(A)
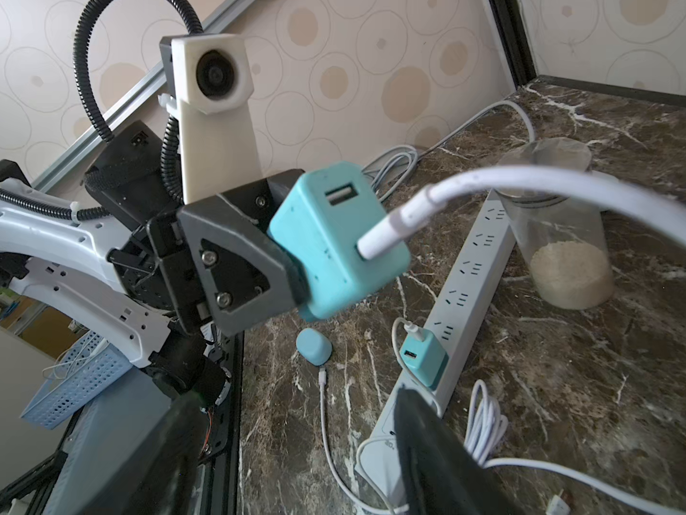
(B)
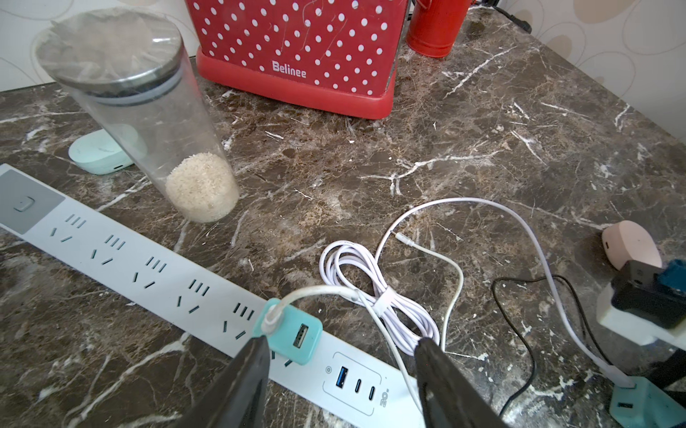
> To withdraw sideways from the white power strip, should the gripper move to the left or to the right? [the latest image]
right
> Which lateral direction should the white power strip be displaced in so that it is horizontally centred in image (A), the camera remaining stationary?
left
